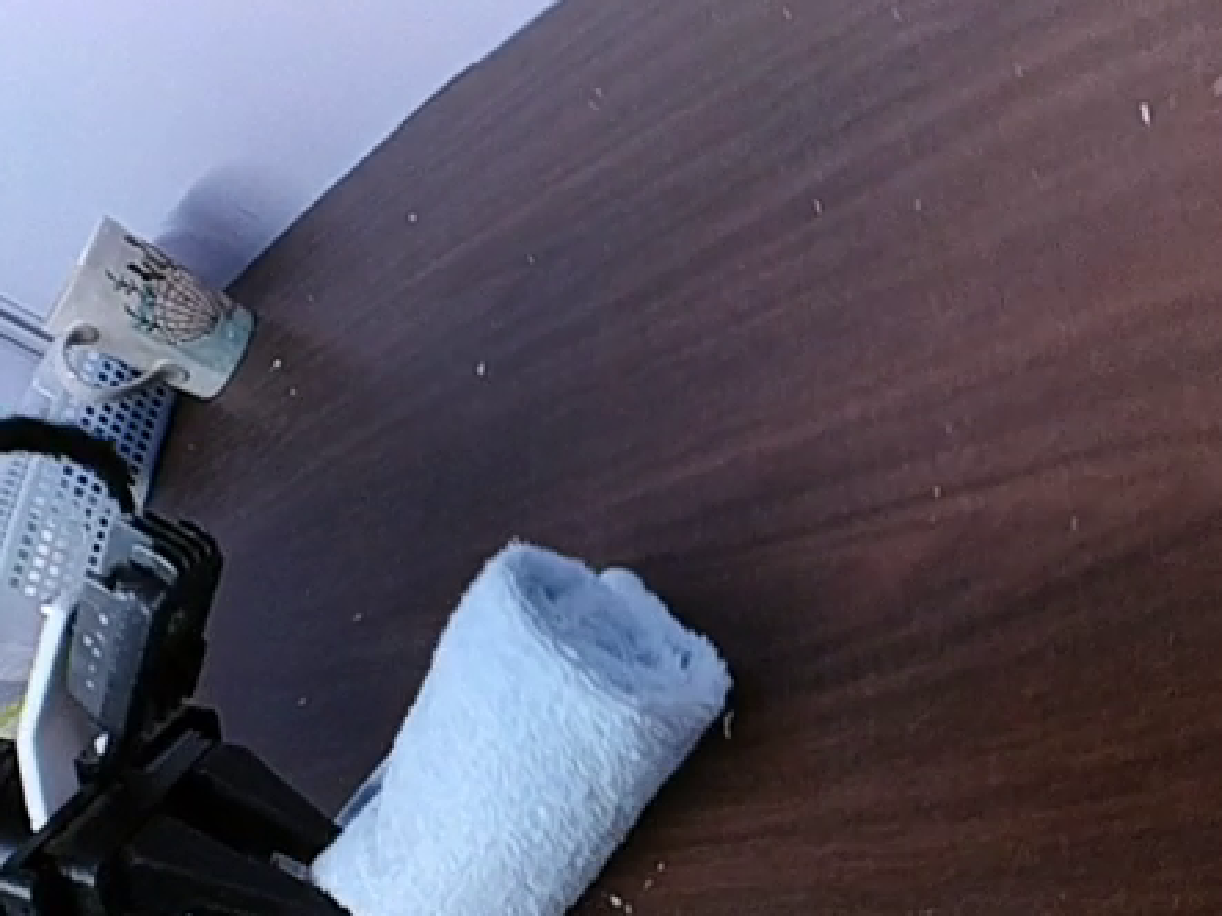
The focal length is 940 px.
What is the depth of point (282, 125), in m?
0.590
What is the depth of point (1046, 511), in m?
0.193
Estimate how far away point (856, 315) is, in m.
0.251
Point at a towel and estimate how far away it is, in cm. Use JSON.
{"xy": [569, 691], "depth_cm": 19.3}
